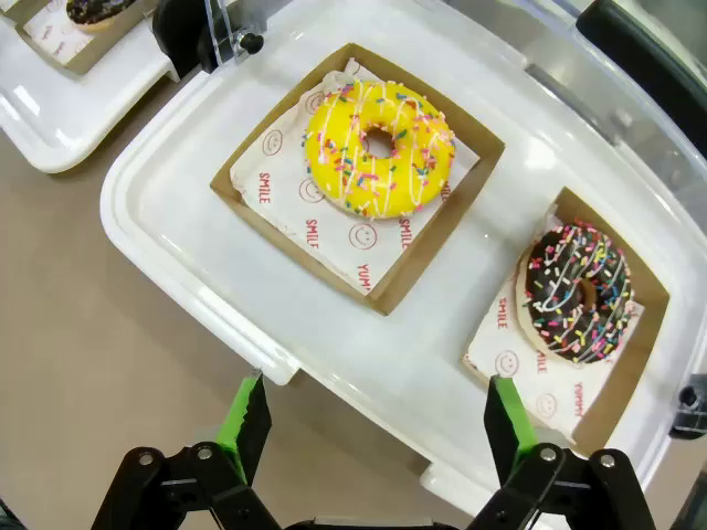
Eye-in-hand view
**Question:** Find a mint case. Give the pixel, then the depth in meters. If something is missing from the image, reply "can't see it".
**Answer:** can't see it

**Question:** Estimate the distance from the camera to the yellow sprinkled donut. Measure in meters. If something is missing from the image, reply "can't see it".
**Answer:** 0.251 metres

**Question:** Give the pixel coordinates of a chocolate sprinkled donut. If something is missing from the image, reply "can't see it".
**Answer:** (x=578, y=292)

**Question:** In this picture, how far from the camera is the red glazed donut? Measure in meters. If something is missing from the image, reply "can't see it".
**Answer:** can't see it

